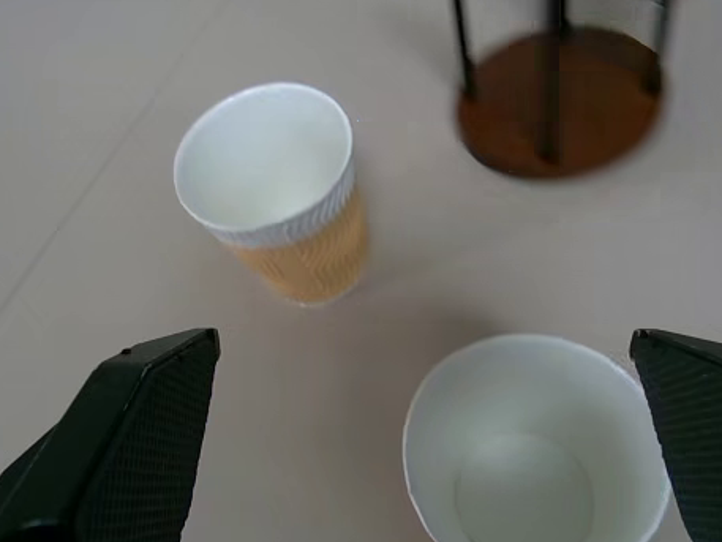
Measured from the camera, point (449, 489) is 24 cm away.
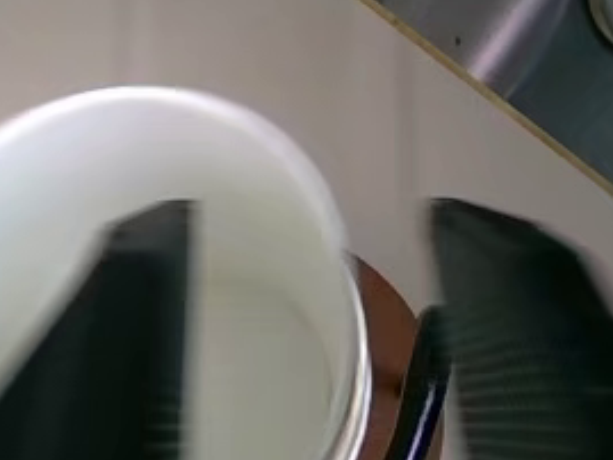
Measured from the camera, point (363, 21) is 30 cm away.
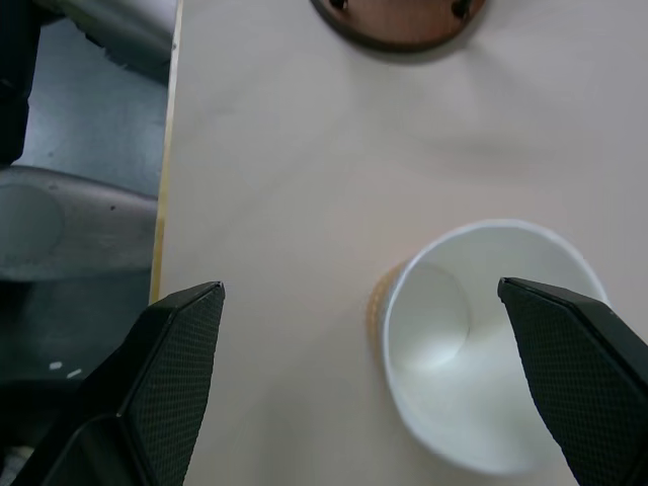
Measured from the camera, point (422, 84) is 22 cm away.
